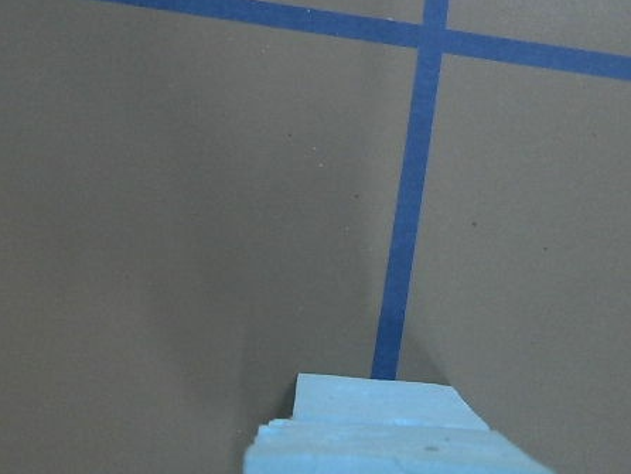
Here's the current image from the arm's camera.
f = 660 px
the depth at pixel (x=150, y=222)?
approx. 26.5cm

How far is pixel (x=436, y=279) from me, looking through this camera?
approx. 26.4cm

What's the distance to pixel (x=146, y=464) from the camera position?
approx. 26.5cm

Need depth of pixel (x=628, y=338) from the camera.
approx. 26.4cm

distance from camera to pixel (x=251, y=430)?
approx. 26.5cm

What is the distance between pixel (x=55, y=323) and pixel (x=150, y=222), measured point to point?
approx. 5.4cm

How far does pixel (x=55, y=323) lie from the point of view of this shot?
approx. 26.5cm

